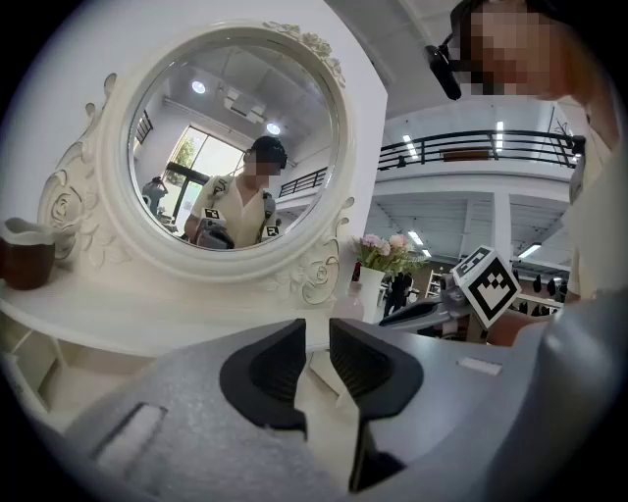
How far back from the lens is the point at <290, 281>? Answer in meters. About 0.320m from the camera.
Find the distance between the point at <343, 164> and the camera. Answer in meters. Looks like 0.359m.
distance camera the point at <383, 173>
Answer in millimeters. About 2531mm.
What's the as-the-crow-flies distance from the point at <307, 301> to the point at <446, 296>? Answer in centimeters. approx 28.5cm
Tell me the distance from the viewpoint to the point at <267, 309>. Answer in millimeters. The point at <267, 309> sits about 289mm away.
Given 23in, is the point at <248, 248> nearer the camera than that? Yes.
